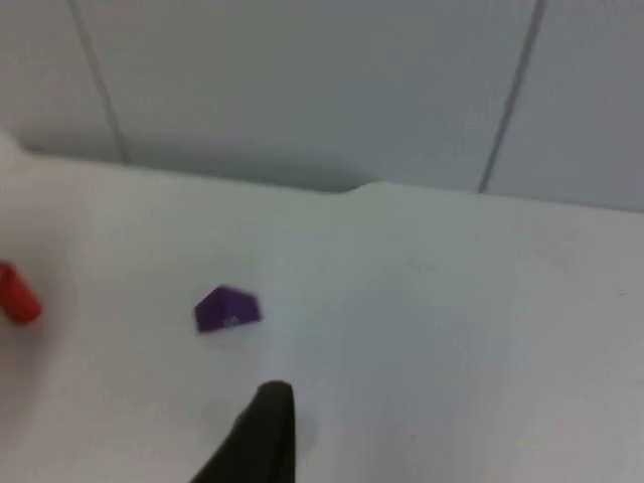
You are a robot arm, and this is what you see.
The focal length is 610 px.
(1) Does the block at (x=226, y=309) surpass 7.6 centimetres in width?
Solution: No.
(2) So how long's the block at (x=226, y=309), in centimeters? Round it. Tell me briefly.
Solution: The estimated length of the block at (x=226, y=309) is 6 centimetres.
(3) Depth to the block at (x=226, y=309), please. Report lengths in centimeters. Round it. Tell me briefly.
Solution: From the viewpoint of this photo, the block at (x=226, y=309) is 55 centimetres away.
